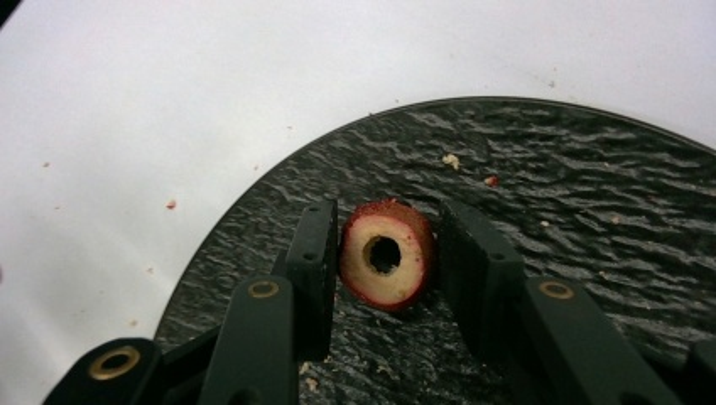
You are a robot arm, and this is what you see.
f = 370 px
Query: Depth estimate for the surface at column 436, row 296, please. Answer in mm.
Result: Maybe 117 mm.
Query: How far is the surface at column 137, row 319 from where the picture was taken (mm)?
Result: Roughly 165 mm from the viewpoint.
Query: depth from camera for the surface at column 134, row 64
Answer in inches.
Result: Estimated at 8.6 in.
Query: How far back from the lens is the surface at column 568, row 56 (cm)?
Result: The surface at column 568, row 56 sits about 13.4 cm away.
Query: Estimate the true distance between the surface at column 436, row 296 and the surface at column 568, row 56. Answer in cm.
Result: Approximately 10.0 cm.
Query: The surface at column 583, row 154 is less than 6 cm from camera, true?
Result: No.
